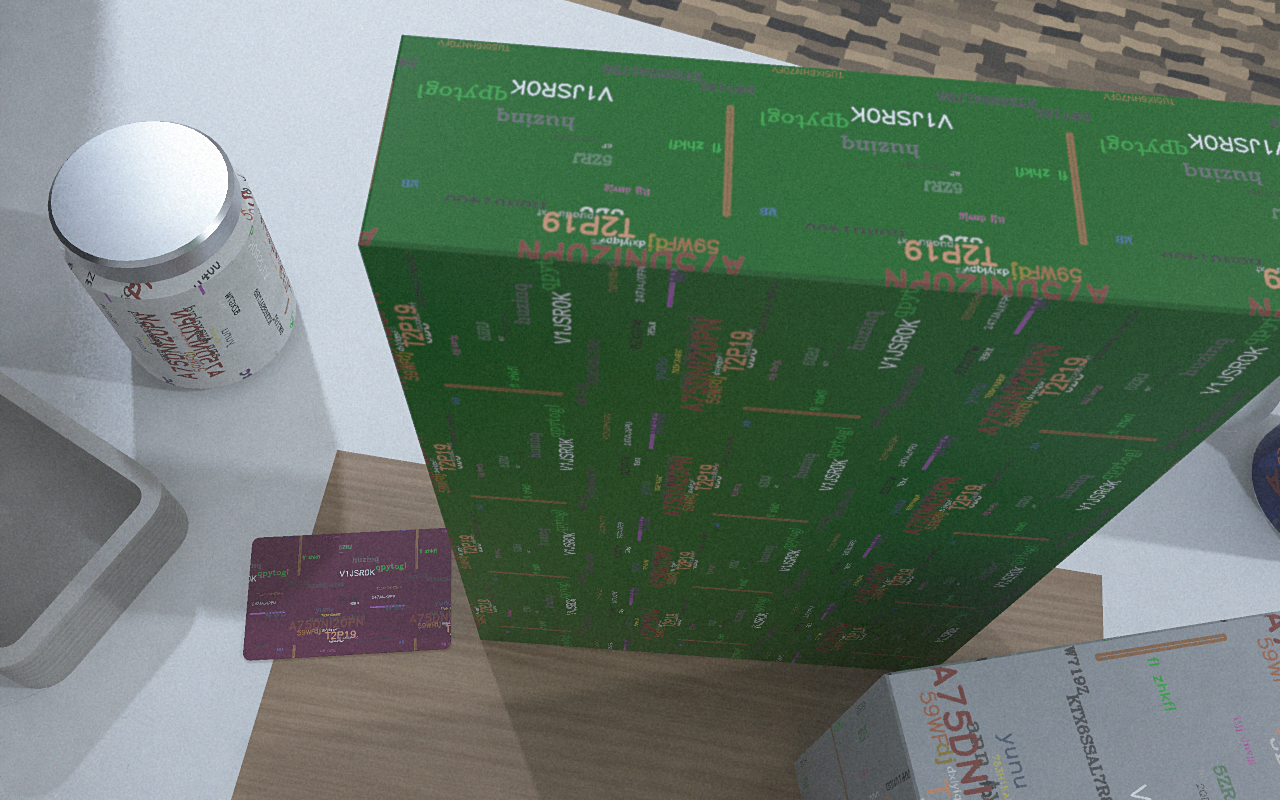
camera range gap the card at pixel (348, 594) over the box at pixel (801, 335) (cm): 25.1
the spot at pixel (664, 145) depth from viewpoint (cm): 23.4
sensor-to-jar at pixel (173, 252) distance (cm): 44.4
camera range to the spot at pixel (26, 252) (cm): 56.2
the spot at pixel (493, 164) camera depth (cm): 23.0
